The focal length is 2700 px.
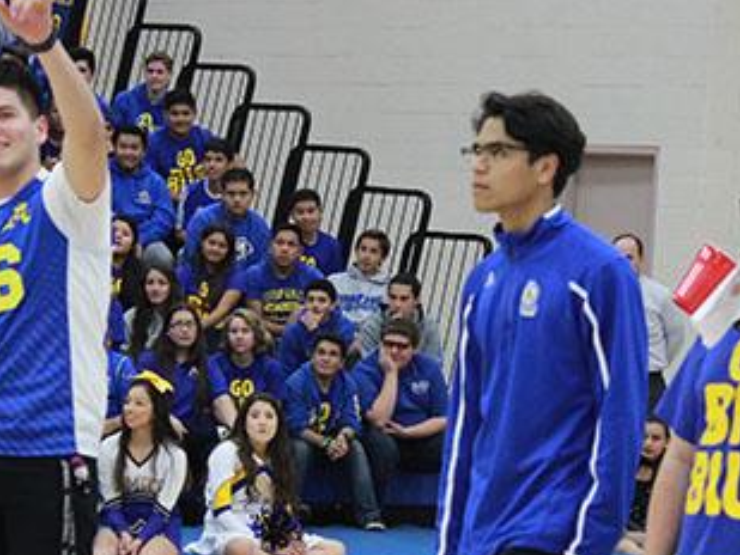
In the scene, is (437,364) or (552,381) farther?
(437,364)

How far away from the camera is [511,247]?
5261 mm

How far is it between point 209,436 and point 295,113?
579 centimetres

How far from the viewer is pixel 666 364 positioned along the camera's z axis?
55.5 feet

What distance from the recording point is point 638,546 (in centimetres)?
1533

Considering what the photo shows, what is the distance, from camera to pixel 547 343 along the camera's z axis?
512cm

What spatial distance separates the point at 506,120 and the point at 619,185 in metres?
13.6

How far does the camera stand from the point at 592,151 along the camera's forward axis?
739 inches

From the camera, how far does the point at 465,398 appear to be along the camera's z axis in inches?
208

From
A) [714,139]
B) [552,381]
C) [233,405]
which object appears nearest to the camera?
[552,381]

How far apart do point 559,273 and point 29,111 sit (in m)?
1.41

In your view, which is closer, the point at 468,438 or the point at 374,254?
the point at 468,438

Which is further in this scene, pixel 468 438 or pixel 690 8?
pixel 690 8

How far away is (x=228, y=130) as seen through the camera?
758 inches

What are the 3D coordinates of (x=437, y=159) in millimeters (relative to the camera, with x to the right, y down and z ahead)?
(484, -856, 19509)

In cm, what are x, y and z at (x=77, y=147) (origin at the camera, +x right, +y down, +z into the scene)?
(-62, -28, 572)

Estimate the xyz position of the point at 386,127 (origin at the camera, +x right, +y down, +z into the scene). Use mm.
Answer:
(123, -1100, 19849)

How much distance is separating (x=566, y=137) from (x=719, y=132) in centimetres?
1308

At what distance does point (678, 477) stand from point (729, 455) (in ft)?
0.55

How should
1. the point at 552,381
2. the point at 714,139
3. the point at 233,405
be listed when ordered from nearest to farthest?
the point at 552,381 → the point at 233,405 → the point at 714,139

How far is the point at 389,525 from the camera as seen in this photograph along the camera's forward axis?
1615cm

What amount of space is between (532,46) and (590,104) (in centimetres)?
66

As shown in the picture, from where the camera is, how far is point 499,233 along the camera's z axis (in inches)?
222
